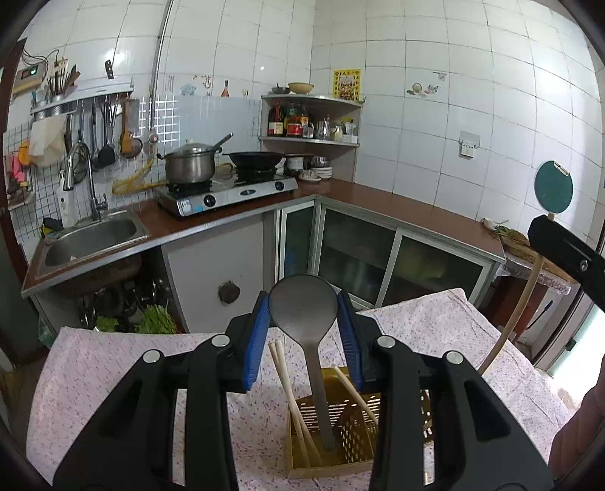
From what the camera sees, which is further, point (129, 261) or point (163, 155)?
point (163, 155)

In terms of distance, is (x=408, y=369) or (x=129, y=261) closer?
(x=408, y=369)

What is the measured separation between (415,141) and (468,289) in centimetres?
105.7

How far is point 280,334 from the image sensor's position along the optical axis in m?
0.424

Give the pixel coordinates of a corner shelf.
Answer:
[314, 124]

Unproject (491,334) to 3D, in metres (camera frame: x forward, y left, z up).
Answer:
(0.404, -0.472, -0.231)

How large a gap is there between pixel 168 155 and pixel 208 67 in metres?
0.735

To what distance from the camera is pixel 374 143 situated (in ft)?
5.301

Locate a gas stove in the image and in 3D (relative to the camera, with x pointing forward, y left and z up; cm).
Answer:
[230,192], at (100.9, 32.3, 22.3)

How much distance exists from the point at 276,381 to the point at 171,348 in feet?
0.670

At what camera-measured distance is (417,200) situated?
1533mm

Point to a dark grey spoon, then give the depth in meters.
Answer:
(307, 324), 0.115 meters

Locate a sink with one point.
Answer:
[90, 238]

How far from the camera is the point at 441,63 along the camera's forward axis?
104.8 cm

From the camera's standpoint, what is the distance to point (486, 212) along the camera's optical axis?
121.7cm

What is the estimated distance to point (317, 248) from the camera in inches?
59.99

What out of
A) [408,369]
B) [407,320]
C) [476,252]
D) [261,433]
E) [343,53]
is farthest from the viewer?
[343,53]

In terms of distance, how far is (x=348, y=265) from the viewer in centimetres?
145.6

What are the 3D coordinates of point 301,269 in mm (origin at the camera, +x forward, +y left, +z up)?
(1592, 3, -189)

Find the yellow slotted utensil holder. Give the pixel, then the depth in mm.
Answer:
[342, 426], 226 mm

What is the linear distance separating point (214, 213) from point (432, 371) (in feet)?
3.337

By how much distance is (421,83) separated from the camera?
121.0cm

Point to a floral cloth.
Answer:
(114, 377)
